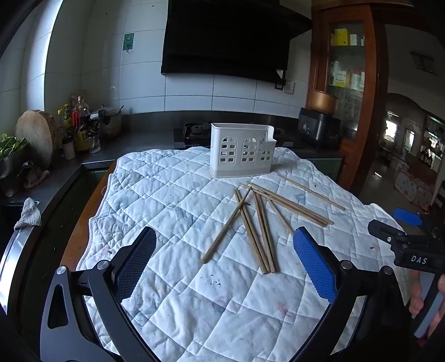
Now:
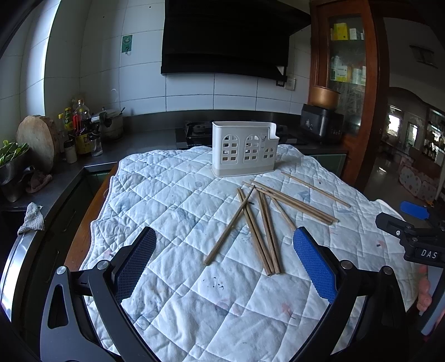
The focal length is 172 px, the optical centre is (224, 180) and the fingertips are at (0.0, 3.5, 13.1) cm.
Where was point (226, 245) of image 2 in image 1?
[223, 243]
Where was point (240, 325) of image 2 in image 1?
[237, 322]
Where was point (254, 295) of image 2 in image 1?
[250, 293]
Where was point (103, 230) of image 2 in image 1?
[102, 227]
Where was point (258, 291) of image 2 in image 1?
[254, 289]
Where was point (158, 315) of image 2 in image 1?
[156, 311]
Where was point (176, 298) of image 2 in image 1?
[174, 294]
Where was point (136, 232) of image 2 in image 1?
[134, 230]
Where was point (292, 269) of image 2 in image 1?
[287, 268]
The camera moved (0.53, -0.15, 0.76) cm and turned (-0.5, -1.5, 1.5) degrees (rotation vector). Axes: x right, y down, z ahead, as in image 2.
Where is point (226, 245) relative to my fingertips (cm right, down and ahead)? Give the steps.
Same point in image 1: (223, 243)
Lens distortion: small
Without the rotation = (223, 243) rotated by (0.5, 1.5, -1.5) degrees = (229, 241)
Parallax in y = 241 - 245 = -4 px, too small to triangulate
Estimated depth ≈ 27.4 cm
Right of the camera ≈ 0.3 cm
Down from the camera ≈ 10.8 cm
From the fingertips = (right, down, depth) - fingertips = (0.3, 10.8, 27.4) - (0.0, 3.5, 13.1) = (0.3, 7.3, 14.3) cm
Between the fingers? no
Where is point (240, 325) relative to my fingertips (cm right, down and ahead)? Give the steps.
Same point in image 1: (237, 322)
Lens distortion: too large to triangulate
Estimated depth ≈ 15.2 cm
Right of the camera ≈ 1.9 cm
Down from the camera ≈ 17.7 cm
From the fingertips = (right, down, depth) - fingertips = (1.9, 17.7, 15.2) - (0.0, 3.5, 13.1) = (1.9, 14.2, 2.1) cm
Between the fingers? no
